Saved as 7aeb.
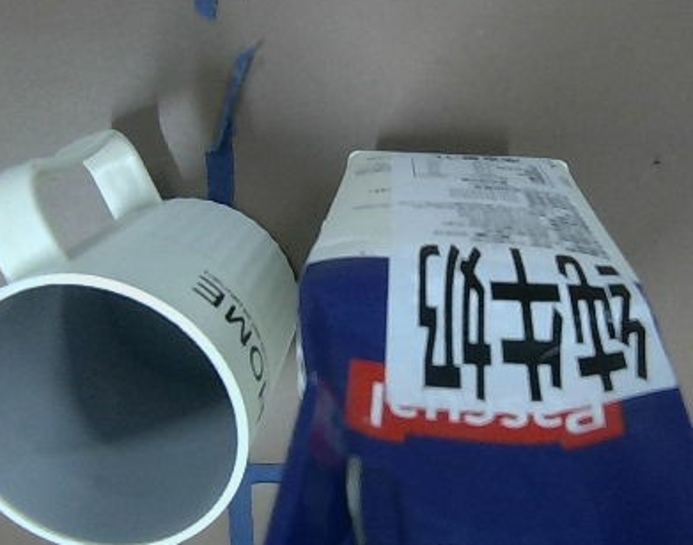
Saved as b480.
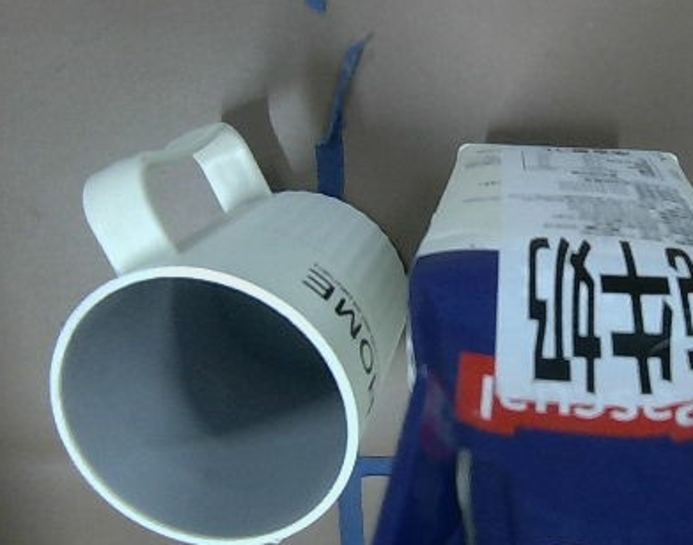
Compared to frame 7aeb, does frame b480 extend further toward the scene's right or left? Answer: left
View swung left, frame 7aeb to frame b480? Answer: yes
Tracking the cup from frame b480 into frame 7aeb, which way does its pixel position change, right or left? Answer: left
